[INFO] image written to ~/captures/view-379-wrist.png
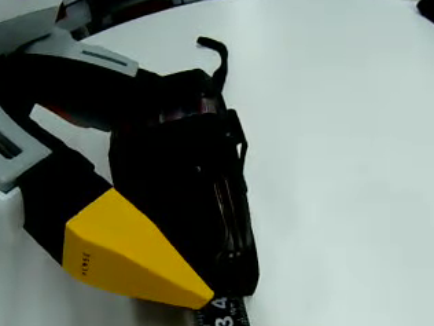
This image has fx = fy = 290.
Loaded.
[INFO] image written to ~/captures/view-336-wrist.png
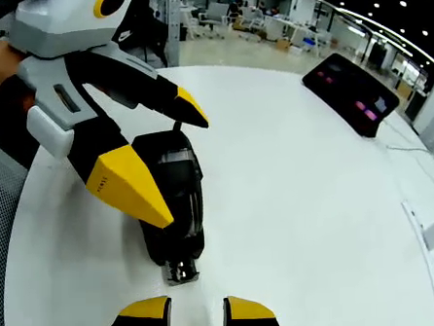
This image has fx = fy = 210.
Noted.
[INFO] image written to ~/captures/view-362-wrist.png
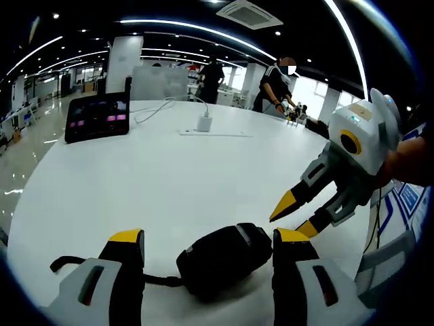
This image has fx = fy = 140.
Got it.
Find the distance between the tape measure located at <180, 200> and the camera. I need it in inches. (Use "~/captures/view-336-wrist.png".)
~4.7 inches
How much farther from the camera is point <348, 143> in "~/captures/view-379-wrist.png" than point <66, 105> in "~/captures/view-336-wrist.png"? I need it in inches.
3.7 inches
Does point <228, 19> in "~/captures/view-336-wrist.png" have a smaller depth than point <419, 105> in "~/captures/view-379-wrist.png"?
No
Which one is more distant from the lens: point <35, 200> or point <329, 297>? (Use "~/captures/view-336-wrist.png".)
Point <35, 200>
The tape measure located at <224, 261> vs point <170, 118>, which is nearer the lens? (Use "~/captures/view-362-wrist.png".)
The tape measure located at <224, 261>
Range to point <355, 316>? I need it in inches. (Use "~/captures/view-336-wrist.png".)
~5.3 inches
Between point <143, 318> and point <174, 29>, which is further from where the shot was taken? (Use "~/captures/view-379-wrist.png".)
Point <174, 29>
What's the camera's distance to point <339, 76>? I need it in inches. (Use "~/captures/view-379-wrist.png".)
~9.1 inches
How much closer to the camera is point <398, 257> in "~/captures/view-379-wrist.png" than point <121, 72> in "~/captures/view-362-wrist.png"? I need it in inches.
125.6 inches
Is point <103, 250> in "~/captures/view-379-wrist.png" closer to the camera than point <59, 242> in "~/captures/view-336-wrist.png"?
Yes
